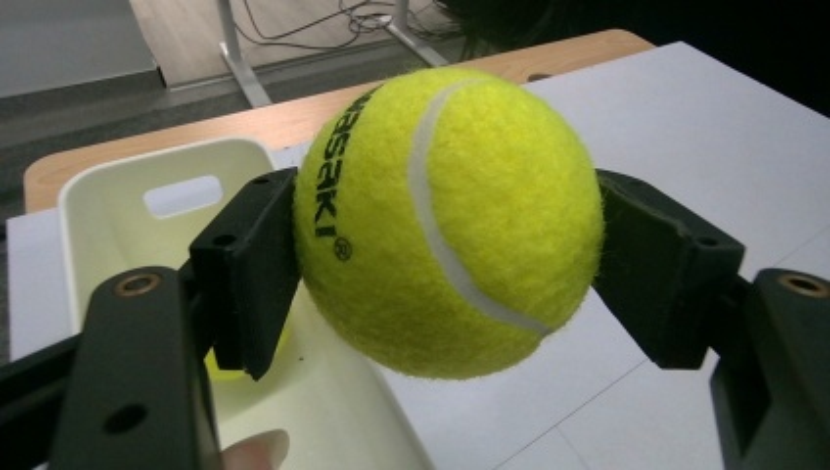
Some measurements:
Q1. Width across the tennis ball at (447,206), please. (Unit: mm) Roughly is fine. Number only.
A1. 64

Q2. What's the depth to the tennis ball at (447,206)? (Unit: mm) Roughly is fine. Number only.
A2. 74

